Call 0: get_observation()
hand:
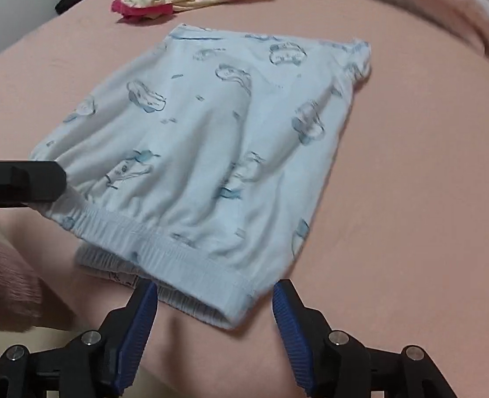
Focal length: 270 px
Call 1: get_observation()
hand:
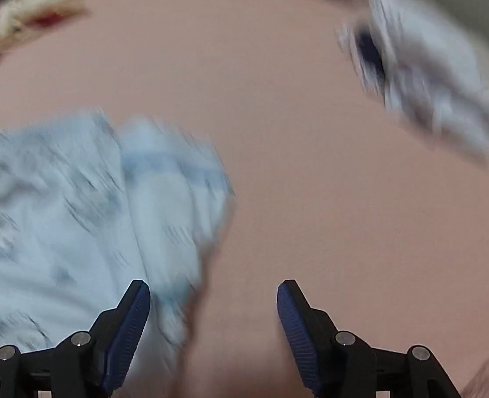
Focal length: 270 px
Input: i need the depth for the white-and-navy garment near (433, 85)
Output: 23.7cm from the camera.
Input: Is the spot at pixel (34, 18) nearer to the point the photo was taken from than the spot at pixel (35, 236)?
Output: No
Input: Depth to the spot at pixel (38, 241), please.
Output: I'd say 13.3cm.
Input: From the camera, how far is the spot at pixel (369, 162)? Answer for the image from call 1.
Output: 20.9cm or so.
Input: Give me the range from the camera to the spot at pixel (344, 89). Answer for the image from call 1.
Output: Roughly 26.4cm.
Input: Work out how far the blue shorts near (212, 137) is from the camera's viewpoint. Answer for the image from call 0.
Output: 16.6cm.
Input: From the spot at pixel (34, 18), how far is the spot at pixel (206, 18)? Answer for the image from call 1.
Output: ~36.5cm
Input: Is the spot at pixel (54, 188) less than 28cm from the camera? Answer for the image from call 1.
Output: Yes
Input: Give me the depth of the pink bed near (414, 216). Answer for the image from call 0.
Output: 15.3cm from the camera.
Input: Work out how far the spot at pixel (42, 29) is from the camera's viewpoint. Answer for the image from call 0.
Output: 45.4cm.
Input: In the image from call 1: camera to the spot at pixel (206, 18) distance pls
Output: Roughly 33.2cm from the viewpoint.
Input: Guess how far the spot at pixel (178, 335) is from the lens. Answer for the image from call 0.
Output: The spot at pixel (178, 335) sits about 12.0cm away.
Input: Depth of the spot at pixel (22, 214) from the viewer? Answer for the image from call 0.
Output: The spot at pixel (22, 214) sits about 16.1cm away.
